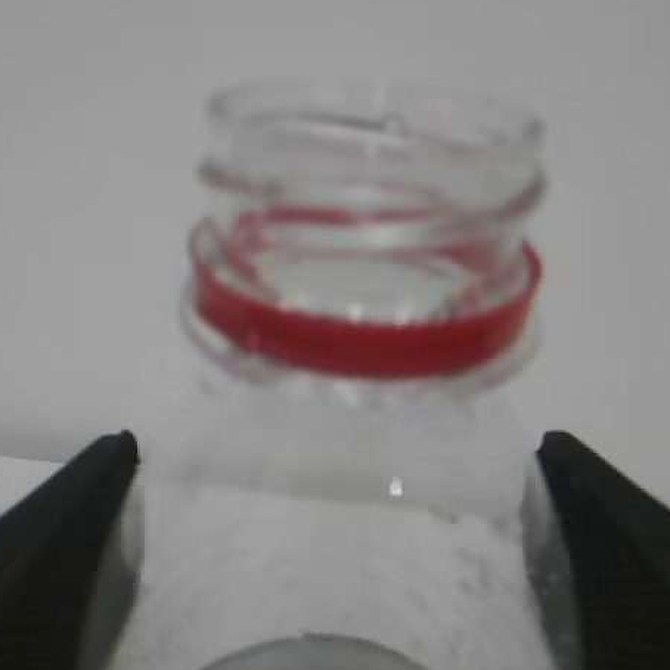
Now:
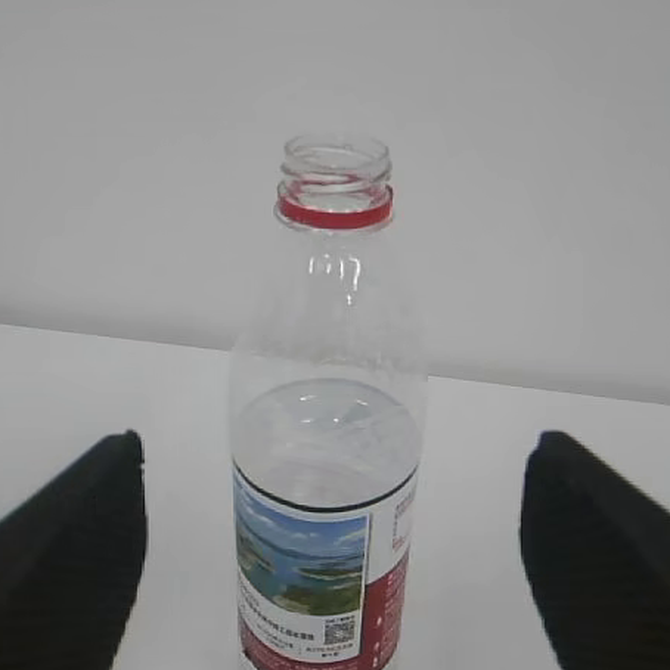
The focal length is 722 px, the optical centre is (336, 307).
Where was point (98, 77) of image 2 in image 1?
out of view
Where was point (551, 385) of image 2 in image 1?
hidden
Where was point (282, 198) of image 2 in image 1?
[204, 270]
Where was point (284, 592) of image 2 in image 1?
out of view
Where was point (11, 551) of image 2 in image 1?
on the gripper
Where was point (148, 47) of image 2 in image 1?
[32, 48]
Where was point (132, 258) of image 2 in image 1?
[17, 344]
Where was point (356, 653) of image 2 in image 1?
out of view
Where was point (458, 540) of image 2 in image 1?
out of view
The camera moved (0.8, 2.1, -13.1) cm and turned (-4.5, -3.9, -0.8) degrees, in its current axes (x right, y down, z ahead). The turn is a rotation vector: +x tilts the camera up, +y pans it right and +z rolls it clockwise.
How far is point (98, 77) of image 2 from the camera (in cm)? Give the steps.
Same point in image 1: out of view, so can't triangulate
Depth by eye ≈ 44.8 cm
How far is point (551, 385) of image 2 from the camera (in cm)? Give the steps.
Same point in image 1: hidden, so can't triangulate
Depth by eye ≈ 50.9 cm
